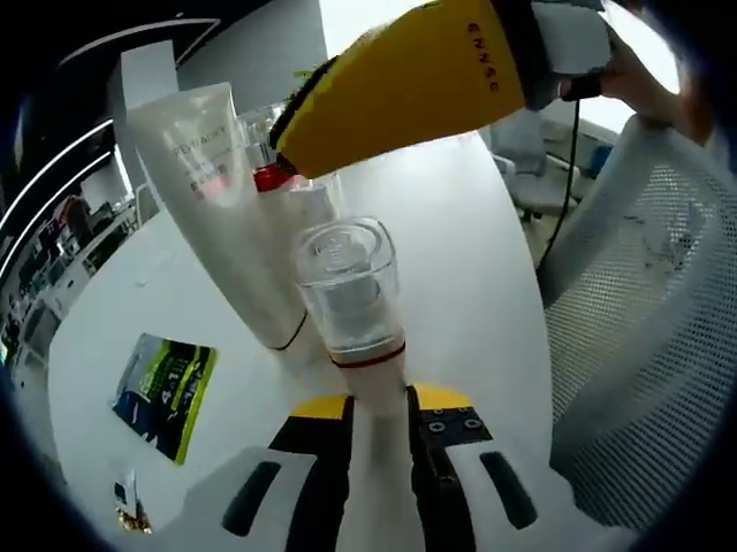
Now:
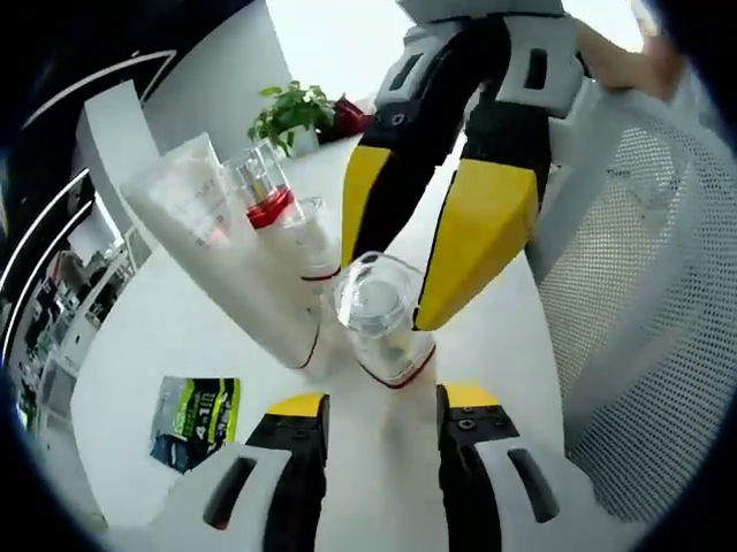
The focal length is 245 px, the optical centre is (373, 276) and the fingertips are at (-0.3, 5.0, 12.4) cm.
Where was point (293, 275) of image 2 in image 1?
[290, 247]
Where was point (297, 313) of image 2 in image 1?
[286, 291]
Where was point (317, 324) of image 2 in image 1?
[306, 307]
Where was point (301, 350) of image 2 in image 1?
[283, 331]
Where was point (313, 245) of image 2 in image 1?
[318, 217]
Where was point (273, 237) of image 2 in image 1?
[277, 202]
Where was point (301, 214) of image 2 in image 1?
[311, 182]
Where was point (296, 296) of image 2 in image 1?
[289, 272]
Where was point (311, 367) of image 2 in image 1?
[291, 351]
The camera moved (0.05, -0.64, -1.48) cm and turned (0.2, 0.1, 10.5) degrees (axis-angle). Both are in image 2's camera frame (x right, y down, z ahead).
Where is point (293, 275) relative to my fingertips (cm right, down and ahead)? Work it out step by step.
Match in image 1: (290, 247)
Lens distortion: too large to triangulate
Depth ≈ 14.7 cm
Right of the camera ≈ -5.0 cm
Down from the camera ≈ -0.1 cm
Offset = (right, down, depth) − fingertips = (-5.0, -0.1, 14.7) − (-0.3, 5.0, 12.4) = (-4.7, -5.1, 2.3) cm
If I closed now, would that point be between the fingertips? no
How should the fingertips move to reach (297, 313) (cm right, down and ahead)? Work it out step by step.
Match in image 1: (286, 291)
Lens distortion: small
Without the rotation = (286, 291) rotated by (-0.2, -0.1, -10.5) degrees = (290, 308)
Disparity in x = 290 − 297 = -7 px, too small to triangulate
Depth ≈ 15.3 cm
Right of the camera ≈ -4.9 cm
Down from the camera ≈ 2.4 cm
Offset = (right, down, depth) − fingertips = (-4.9, 2.4, 15.3) − (-0.3, 5.0, 12.4) = (-4.6, -2.6, 2.9) cm
If I closed now, would that point be between the fingertips? no
